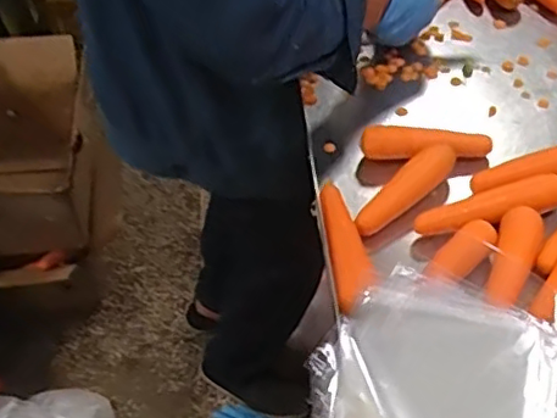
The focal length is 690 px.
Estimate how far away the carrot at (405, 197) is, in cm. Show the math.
Edge pixels: (356, 228), (453, 149)
Physical span ≈ 14.2 cm
Apparent span = √((453 - 356)² + (228 - 149)²) = 125 px
Distance = focal length × physical span / apparent span = 690 × 14.2 / 125 = 78.4 cm
